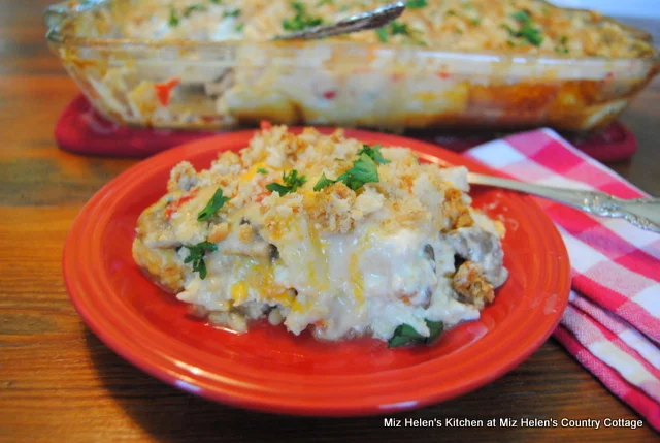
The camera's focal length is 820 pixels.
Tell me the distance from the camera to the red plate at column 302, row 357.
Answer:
approx. 33.6 centimeters
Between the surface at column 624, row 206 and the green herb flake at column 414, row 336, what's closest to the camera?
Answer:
the green herb flake at column 414, row 336
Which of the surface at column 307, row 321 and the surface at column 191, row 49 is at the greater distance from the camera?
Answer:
the surface at column 191, row 49
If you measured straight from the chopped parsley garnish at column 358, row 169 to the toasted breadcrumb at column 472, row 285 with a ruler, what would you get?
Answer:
approx. 7.0 centimeters
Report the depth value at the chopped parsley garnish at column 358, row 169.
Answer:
approx. 35.2 centimeters
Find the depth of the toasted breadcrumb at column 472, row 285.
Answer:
approx. 35.4 centimeters
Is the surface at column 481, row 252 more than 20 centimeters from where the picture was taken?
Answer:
yes
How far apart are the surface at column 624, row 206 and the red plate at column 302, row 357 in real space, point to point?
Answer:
approx. 18.6 centimeters
